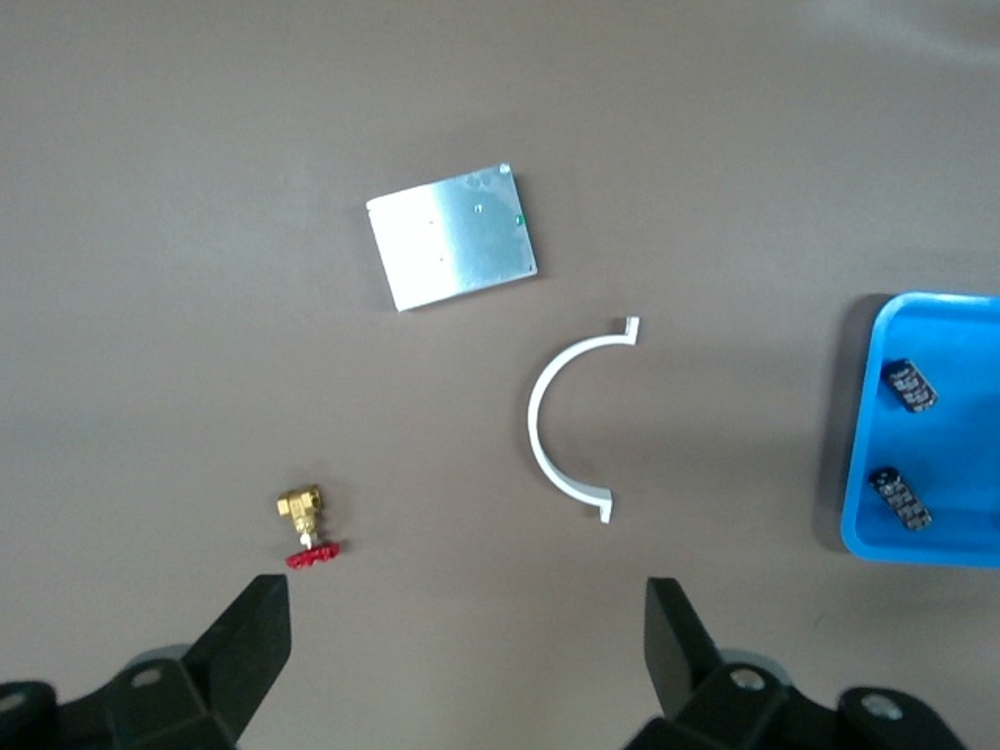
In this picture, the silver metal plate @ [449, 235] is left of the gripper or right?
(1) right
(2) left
(2) left
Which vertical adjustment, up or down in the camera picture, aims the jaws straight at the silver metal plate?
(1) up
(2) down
(1) up
